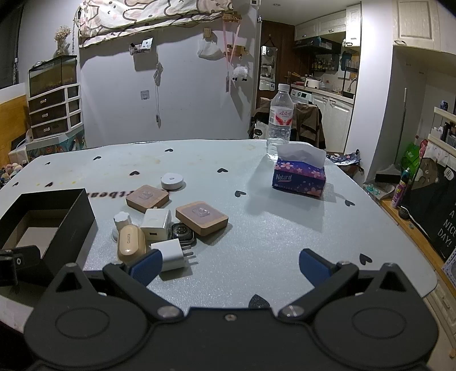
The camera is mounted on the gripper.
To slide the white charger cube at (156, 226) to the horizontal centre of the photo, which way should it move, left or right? right
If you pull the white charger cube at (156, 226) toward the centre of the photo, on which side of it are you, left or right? right
